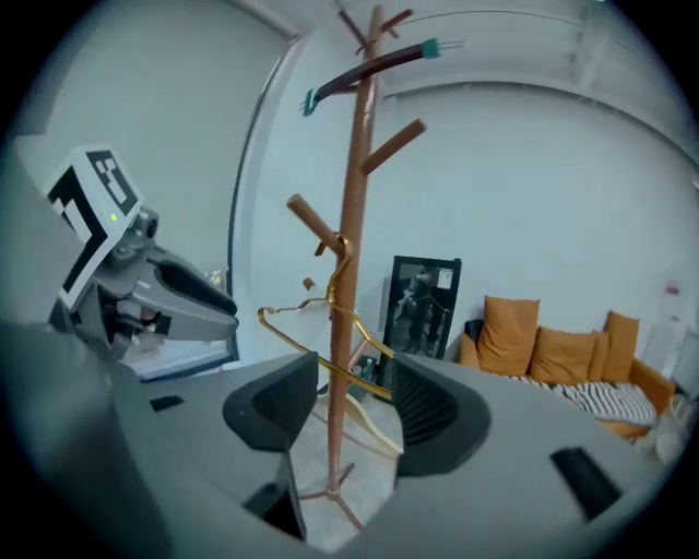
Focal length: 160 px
* **the pole at <352, 219> range from camera:** 21.2 centimetres
* **real distance the surface at <414, 197> to the pole at <352, 219>:** 127.7 centimetres
* **camera proximity the surface at <436, 226> vs the surface at <311, 169>:** the surface at <311, 169>
* **the surface at <311, 169> ↔ the surface at <336, 334> distance:** 84.4 centimetres
* **depth of the surface at <336, 334>:** 23.8 centimetres
